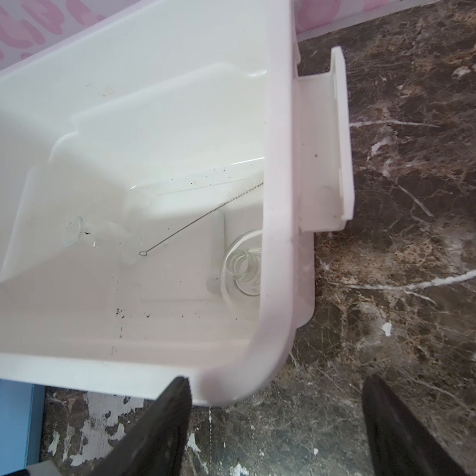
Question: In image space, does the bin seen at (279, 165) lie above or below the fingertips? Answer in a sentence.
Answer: In the shot, the bin seen at (279, 165) is above the fingertips.

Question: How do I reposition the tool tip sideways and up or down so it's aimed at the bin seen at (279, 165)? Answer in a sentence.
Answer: To center the bin seen at (279, 165) on the tool axis, the gripper moves 4 millimeters to the right and 62 millimeters up.

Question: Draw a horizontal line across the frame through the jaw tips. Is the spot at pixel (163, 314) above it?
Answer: Yes.

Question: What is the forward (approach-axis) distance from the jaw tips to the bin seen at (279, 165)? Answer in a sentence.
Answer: The fingertips would draw level with the bin seen at (279, 165) after a forward move of 56 millimeters.

